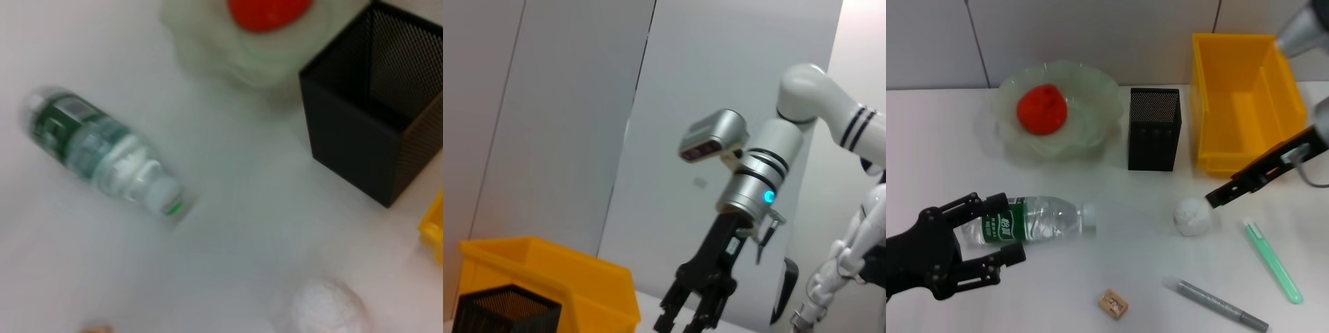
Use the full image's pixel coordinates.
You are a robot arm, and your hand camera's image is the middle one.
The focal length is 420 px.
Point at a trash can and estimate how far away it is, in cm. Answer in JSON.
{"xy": [547, 278], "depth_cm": 49.1}
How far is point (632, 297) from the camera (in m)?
0.592
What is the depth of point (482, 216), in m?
0.607
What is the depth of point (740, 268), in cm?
89.3
